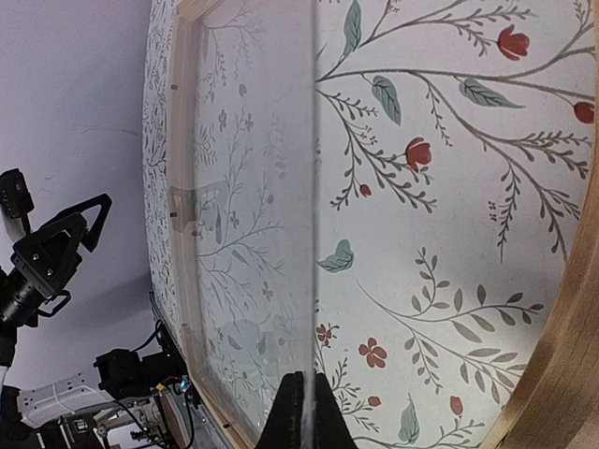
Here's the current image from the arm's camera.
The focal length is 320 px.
How far is pixel column 473, row 32 from where the picture was taken? In centimeters, please. -> About 8.3 centimetres
how far pixel column 197, row 28 from pixel column 343, row 382
In centimeters, please. -> About 31.4 centimetres
Is pixel column 321, row 122 nearer the camera than pixel column 414, row 267, or is it the reverse? -> Pixel column 414, row 267
Please compute the straight-line distance between pixel column 414, row 267 and pixel column 500, row 54. In centimeters, please. -> About 8.3 centimetres
